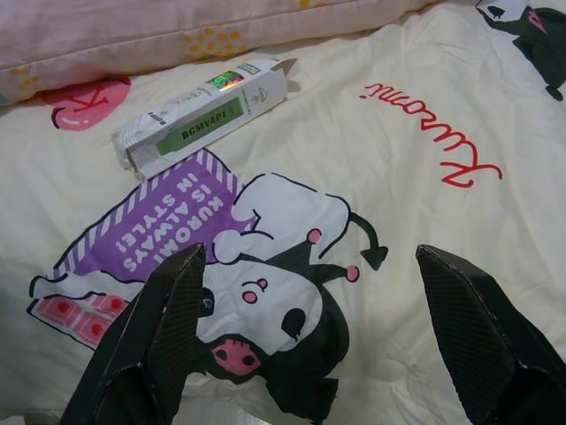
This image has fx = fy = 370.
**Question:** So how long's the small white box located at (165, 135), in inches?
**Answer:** About 6.3in

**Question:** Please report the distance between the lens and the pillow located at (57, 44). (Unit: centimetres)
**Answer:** About 27.0cm

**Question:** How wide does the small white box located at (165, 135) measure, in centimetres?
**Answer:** About 4.0cm

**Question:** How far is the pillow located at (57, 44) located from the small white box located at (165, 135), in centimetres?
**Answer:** About 10.5cm

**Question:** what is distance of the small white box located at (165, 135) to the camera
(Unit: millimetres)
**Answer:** About 269mm

